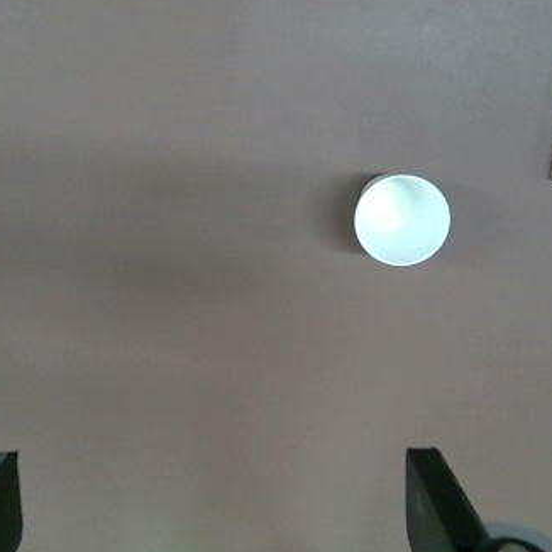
Measured along the approach axis, the fingertips are short of the cup seen at <400, 214> by 15.0 in.
The TCP must translate sideways to align with the cup seen at <400, 214>, by 5.2 in right.
In the end effector's frame, the cup seen at <400, 214>'s up/down displacement from the approach line is 0.8 in up.
